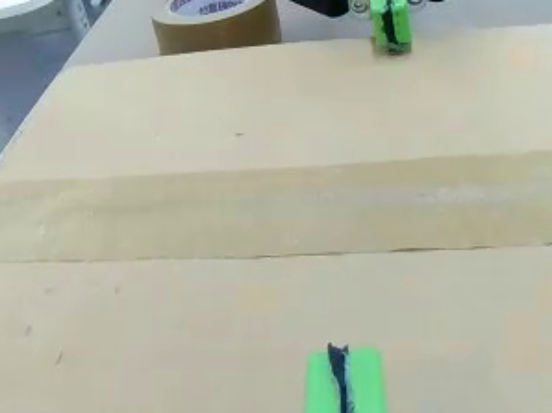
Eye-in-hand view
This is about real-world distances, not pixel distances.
Operator: What is the distance between the spot at pixel <410, 91> and the spot at pixel <319, 212>, measured point to point?
Robot: 8.0 cm
Operator: Find the depth of the spot at pixel <351, 160>.
Robot: 23.1 cm
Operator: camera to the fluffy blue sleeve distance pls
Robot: No fluffy blue sleeve in view
